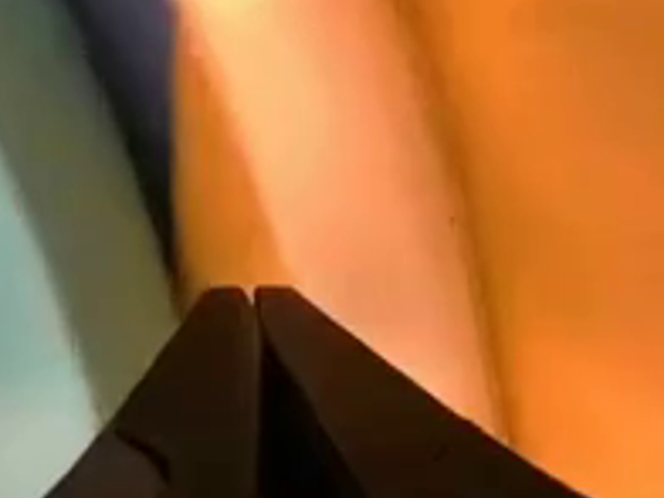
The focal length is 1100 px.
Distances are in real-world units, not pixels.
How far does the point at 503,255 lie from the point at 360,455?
0.130 ft

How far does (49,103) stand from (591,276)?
0.058 m

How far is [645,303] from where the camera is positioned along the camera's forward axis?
4.01 inches

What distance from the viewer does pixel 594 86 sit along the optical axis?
9.5cm

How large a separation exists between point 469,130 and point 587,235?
14 millimetres

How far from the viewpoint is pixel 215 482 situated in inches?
2.72

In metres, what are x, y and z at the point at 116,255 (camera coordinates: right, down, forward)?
(-0.024, 0.001, 0.121)

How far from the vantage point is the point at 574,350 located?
0.357ft

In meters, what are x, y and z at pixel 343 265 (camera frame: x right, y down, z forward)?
(0.001, 0.002, 0.112)

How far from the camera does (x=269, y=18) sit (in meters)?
0.101

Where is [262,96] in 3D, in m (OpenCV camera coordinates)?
(-0.007, -0.015, 0.106)

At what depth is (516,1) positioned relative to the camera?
0.313 feet

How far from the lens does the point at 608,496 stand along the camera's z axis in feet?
0.373

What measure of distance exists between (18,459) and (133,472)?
0.414 ft

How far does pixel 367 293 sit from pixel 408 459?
0.131 ft

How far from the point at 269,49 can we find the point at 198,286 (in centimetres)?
4.1

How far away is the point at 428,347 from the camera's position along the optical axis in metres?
0.113

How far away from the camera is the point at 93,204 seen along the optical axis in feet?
0.390
